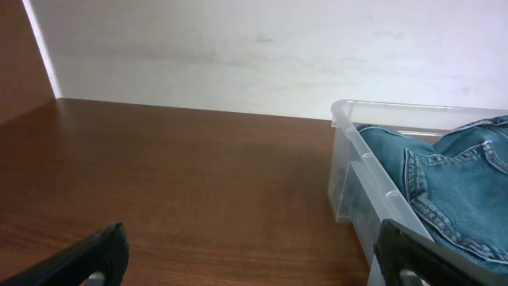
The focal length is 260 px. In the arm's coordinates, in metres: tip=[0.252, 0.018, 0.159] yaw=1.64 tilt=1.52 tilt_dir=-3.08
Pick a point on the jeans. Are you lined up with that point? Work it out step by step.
Jeans: pixel (456, 187)
Where the gripper would land if it went straight down: below the image
Gap right in the image ~ 0.210 m
Gap up in the image ~ 0.139 m
Image right, in the arm's axes = (cos(yaw), sin(yaw)) = (cos(1.64), sin(1.64)) = (-0.069, 0.998)
Image up, in the arm's axes = (-sin(yaw), cos(yaw)) = (-0.998, -0.069)
Move = gap right * image right + gap up * image up = 0.210 * (-0.069, 0.998) + 0.139 * (-0.998, -0.069) = (-0.153, 0.200) m
New position = tip + move = (0.252, 0.018) + (-0.153, 0.200) = (0.099, 0.218) m
Length of the move = sqrt((-0.153)**2 + 0.200**2) = 0.252 m
Lined up (within 0.02 m)? 0.252 >= 0.02, so no
